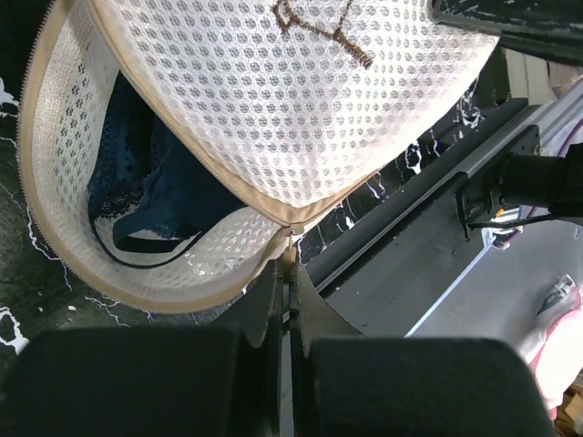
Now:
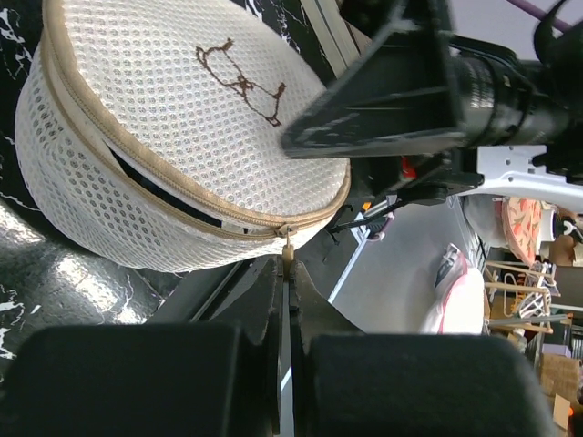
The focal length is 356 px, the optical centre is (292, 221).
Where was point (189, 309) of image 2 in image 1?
[340, 262]
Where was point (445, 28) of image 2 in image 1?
moved
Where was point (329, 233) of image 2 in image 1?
[465, 227]
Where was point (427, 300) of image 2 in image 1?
[527, 325]
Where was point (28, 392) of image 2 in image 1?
on the gripper
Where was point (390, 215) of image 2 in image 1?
[520, 227]
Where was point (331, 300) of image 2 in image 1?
[447, 293]
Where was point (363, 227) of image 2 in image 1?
[491, 230]
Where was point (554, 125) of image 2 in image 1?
out of view
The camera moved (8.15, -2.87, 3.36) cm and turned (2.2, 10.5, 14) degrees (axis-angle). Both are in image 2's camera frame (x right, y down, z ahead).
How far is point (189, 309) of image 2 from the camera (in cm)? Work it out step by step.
Match in image 1: (340, 262)
Lens distortion: small
With the camera's turn undone = (340, 262) rotated by (-2.2, -10.5, -14) degrees = (285, 270)
Parallax in x = 285 - 189 = 96 px
Pixels from centre = 285 - 292 = -7 px
Depth = (focal length * move right - pixels from centre * move ahead) / parallax = (356 * 8.15 - (-7) * 3.36) / 96 = (2901.4 - (-23.52)) / 96 = 2924.92 / 96 = 30.5 cm
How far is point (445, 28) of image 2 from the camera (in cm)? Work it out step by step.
Match in image 1: it moved, so can't triangulate
Depth ≈ 17.1 cm
